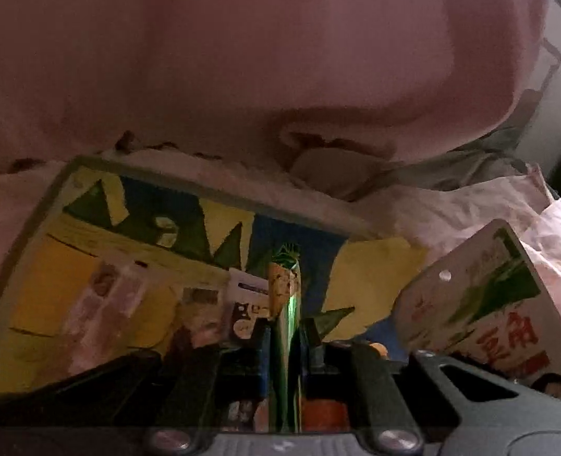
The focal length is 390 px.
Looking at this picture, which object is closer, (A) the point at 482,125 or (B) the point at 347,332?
(B) the point at 347,332

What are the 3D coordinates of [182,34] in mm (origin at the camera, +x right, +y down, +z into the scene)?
(-122, -240, 428)

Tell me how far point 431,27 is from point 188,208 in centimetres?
37.4

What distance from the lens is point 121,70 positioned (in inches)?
17.49

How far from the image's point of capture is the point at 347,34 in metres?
0.427

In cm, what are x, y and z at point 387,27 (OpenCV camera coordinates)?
(13.2, -25.0, 42.4)

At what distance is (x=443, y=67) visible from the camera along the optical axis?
0.451m

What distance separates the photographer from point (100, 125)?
1.534 ft

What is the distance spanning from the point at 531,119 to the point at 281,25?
2.202 feet

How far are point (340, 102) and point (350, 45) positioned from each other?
82 mm

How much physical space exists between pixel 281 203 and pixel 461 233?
9.17 inches

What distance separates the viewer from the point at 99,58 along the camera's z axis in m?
0.419

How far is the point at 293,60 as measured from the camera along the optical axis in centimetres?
45.4

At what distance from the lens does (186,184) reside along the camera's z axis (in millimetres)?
354

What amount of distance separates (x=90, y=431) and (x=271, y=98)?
491 millimetres

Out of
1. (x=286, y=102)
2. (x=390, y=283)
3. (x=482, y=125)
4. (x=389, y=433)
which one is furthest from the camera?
(x=286, y=102)

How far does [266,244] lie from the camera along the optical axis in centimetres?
36.8

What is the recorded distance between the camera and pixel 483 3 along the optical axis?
372 millimetres

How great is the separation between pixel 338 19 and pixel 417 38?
0.356 feet

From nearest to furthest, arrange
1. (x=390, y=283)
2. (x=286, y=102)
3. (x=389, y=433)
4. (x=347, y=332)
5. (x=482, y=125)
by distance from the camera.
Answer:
(x=389, y=433) < (x=347, y=332) < (x=390, y=283) < (x=482, y=125) < (x=286, y=102)

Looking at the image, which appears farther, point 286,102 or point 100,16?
point 286,102

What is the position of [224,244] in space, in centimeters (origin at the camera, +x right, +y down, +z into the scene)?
(-5.1, 1.5, 35.2)

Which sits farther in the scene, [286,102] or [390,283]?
[286,102]
